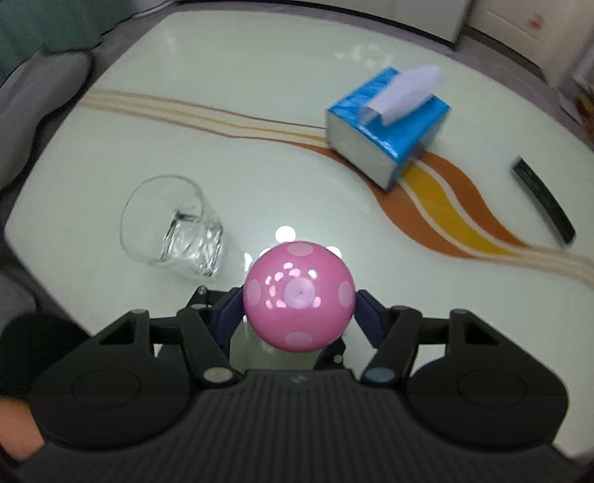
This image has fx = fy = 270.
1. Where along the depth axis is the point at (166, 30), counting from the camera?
Approximately 466 mm.
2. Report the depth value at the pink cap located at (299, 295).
Approximately 123 mm.
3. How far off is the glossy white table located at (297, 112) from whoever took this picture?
Approximately 355 mm.
